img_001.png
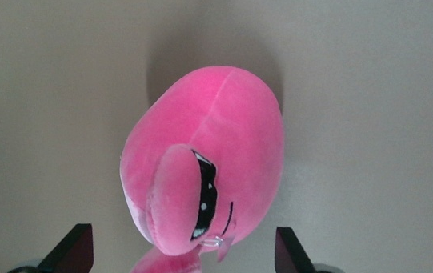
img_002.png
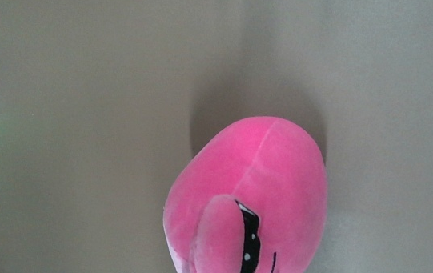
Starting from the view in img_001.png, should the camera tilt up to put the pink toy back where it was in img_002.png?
Yes.
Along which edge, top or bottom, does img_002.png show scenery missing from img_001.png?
Top.
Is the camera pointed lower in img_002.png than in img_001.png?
No.
